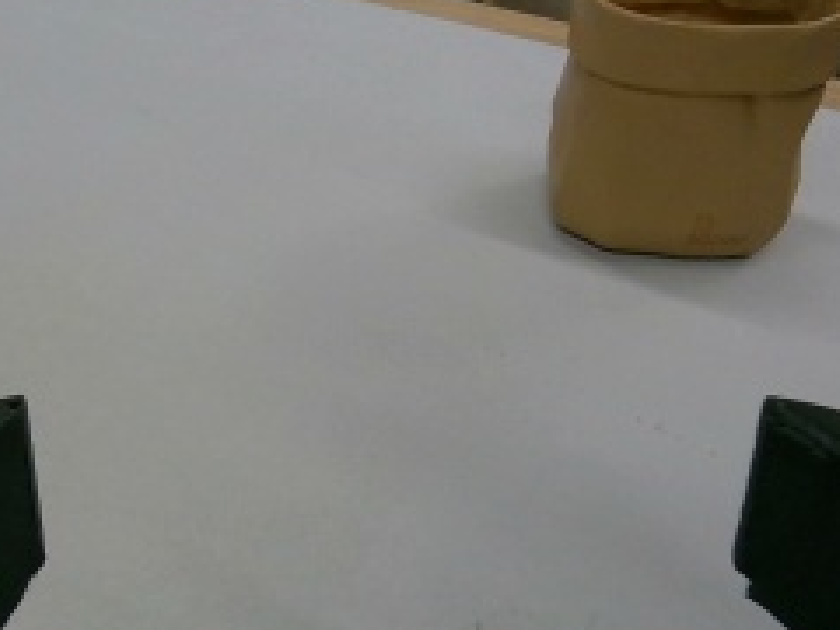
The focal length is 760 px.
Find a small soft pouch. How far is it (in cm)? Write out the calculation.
Pixel: (698, 106)
Opposite edges: (563, 83), (813, 114)
Apparent size = √((813 - 563)² + (114 - 83)²) = 252 px
Physical size ≈ 7.1 cm
Depth = focal length · physical size / apparent size = 760 · 7.1 / 252 = 21.4 cm
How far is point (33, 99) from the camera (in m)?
0.349
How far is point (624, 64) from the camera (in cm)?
21.6
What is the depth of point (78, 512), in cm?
18.1
